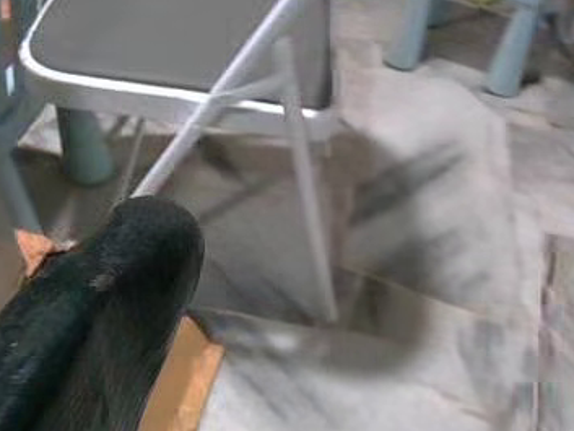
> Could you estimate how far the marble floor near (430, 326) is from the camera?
103.6 cm.
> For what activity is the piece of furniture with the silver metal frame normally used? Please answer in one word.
Sitting
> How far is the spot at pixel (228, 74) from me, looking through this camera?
71.0 cm.
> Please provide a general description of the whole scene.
The view looks down at a pale, grey-veined floor on which a folding chair with a dark grey seat and silver metal frame stands. A dark, rounded object flanked by orange-brown pieces extends into view from the lower left. Pale blue-green furniture legs are visible near the top corners, and the image is somewhat blurry.
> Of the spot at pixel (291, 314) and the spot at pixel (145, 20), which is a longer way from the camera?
The spot at pixel (291, 314).
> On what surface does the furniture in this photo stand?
A pale, grey-veined tiled floor.
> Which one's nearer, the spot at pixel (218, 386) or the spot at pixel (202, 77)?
The spot at pixel (202, 77).
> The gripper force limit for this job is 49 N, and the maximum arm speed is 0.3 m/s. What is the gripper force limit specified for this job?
The gripper force limit for this job is 49 N.
